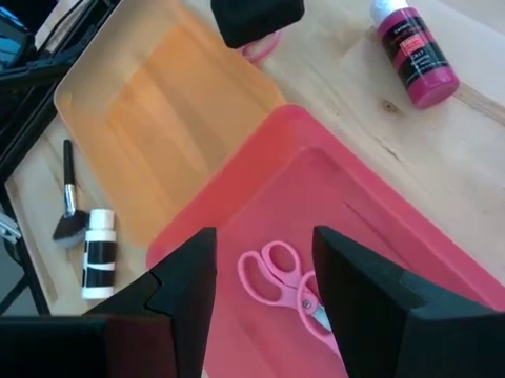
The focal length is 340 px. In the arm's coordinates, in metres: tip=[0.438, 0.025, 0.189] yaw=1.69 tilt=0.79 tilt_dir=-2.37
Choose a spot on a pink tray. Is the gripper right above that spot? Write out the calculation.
Pink tray: pixel (366, 227)
Where the gripper would land: (382, 261)
Error right in the image ≈ -0.009 m
Error up in the image ≈ 0.027 m
Image right, in the arm's axes = (cos(yaw), sin(yaw)) = (cos(1.69), sin(1.69)) = (-0.119, 0.993)
Image up, in the arm's axes = (-sin(yaw), cos(yaw)) = (-0.993, -0.119)
Move = error right × image right + error up × image up = -0.009 × (-0.119, 0.993) + 0.027 × (-0.993, -0.119) = (-0.026, -0.012) m
Goal = tip + move = (0.438, 0.025) + (-0.026, -0.012) = (0.412, 0.013) m
Length of the move = √((-0.026)² + (-0.012)²) = 0.029 m
Lined up (within 0.02 m)? 0.029 ≥ 0.02, so no
